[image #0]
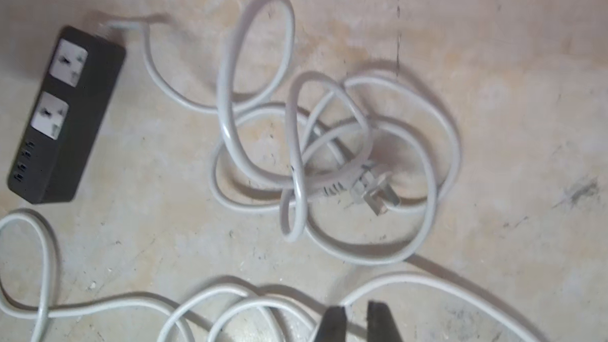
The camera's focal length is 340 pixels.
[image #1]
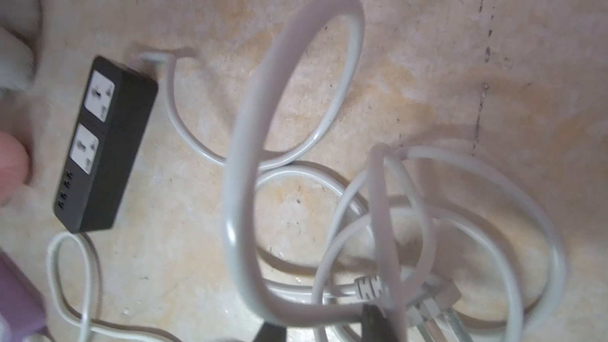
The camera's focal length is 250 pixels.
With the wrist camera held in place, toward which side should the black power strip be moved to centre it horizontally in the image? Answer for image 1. Right.
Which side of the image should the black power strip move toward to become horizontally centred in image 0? Right.
